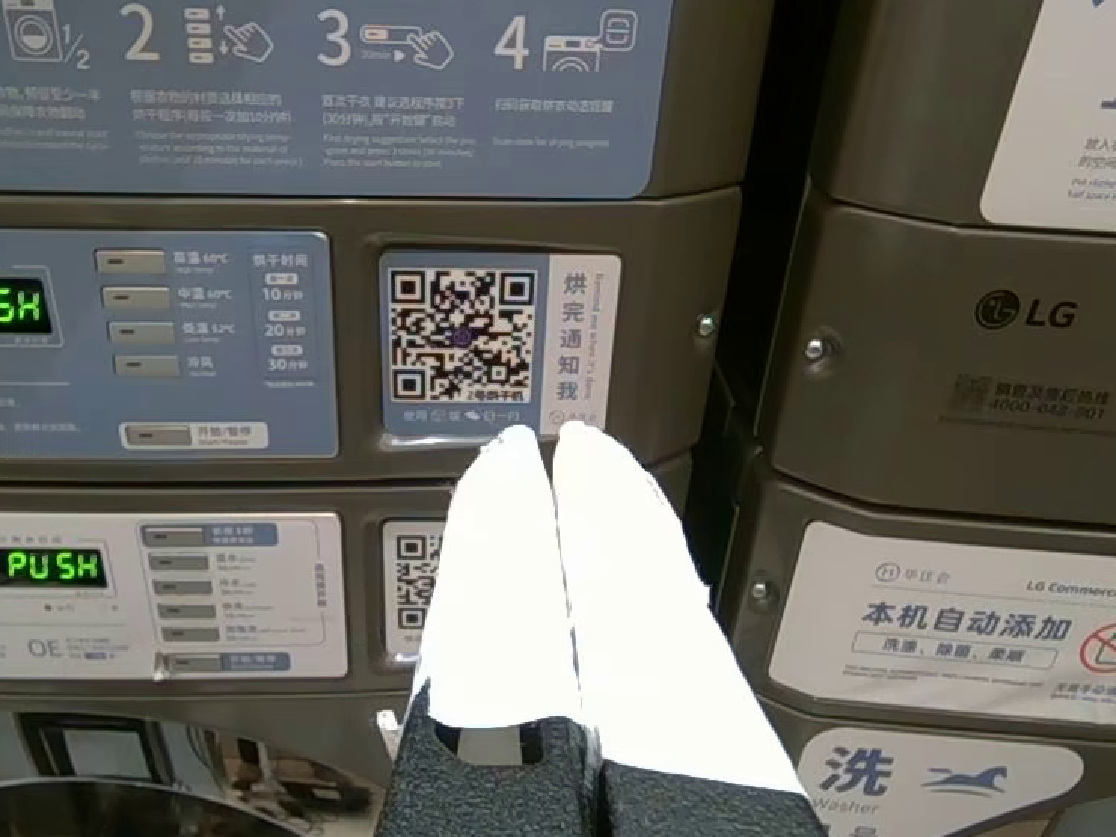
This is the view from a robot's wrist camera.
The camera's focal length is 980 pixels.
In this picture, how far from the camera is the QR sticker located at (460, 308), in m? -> Around 0.408 m.
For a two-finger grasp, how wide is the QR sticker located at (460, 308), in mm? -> 62 mm or so.
